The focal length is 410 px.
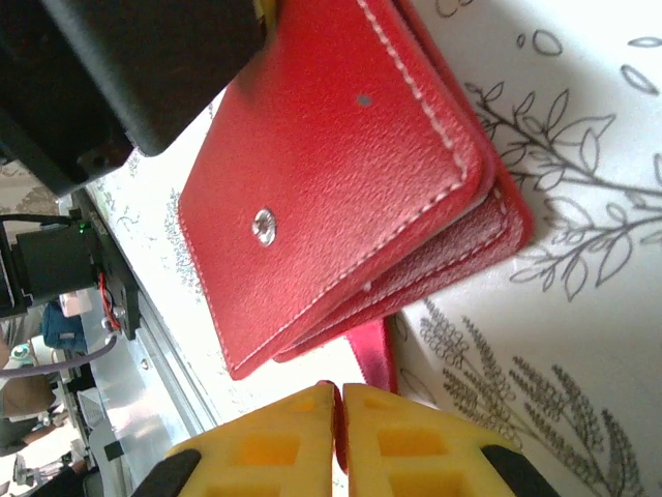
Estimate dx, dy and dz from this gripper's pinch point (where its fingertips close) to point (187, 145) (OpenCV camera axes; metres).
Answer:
(-0.065, -0.081, 0.084)

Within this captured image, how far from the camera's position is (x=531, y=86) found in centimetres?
6.4

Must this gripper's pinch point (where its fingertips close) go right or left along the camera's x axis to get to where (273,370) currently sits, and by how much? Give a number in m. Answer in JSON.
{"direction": "left", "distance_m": 0.025}

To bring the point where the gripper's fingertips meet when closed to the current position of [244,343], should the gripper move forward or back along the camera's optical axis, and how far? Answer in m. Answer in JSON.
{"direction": "forward", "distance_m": 0.023}

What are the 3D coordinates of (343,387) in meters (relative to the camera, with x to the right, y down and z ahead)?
(0.002, 0.030, 0.087)

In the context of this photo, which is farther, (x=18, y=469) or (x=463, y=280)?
(x=18, y=469)

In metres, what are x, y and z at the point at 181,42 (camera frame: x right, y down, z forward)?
(-0.029, -0.039, 0.076)

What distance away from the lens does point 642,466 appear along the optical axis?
6.3 centimetres

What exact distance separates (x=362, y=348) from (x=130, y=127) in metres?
0.074

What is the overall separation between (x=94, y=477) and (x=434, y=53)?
2932 millimetres

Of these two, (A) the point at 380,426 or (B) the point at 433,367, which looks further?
(B) the point at 433,367

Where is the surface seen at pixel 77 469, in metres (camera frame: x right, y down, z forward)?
(-1.552, 1.335, 2.411)

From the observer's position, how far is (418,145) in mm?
65

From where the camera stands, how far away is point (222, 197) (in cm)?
11.6

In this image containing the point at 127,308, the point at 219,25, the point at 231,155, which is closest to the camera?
the point at 219,25

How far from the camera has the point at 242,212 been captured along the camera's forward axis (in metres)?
0.109

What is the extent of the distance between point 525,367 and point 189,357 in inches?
8.65

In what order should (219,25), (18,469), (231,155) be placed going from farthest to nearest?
(18,469)
(231,155)
(219,25)

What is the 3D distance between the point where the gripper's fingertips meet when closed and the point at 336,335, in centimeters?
1.7

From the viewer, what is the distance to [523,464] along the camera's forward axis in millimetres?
58

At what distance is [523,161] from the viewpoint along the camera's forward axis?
6.7cm

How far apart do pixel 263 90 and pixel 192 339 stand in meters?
0.180

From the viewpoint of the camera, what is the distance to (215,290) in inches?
4.99

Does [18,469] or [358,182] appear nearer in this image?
[358,182]

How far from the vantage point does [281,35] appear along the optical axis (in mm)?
86

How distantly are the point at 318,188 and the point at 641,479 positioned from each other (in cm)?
7.4

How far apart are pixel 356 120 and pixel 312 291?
3.7 cm
